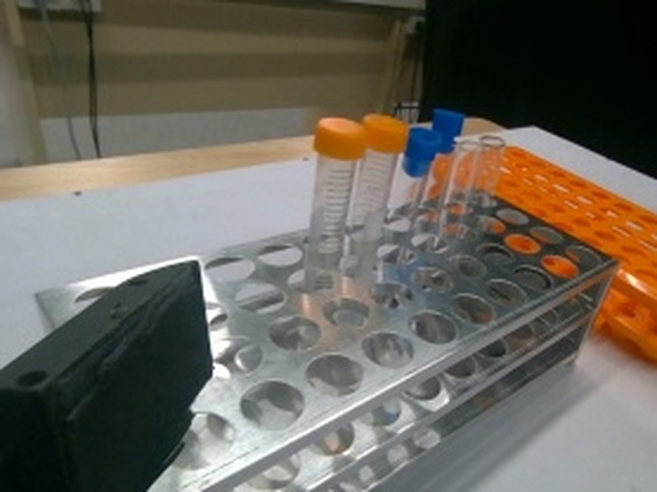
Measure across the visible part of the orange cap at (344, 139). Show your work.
True size ≈ 1.9 cm
Opposite edges: (315, 139), (365, 139)
Size in the image = 365 - 315 = 50 px
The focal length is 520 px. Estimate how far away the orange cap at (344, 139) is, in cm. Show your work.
Depth = focal length * true size / size in the image = 520 * 1.9 / 50 = 19.8 cm
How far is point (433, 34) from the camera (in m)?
1.529
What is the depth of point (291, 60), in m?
1.708
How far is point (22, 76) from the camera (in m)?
1.284
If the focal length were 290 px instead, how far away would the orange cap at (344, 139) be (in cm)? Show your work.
Depth = focal length * true size / size in the image = 290 * 1.9 / 50 = 11.0 cm
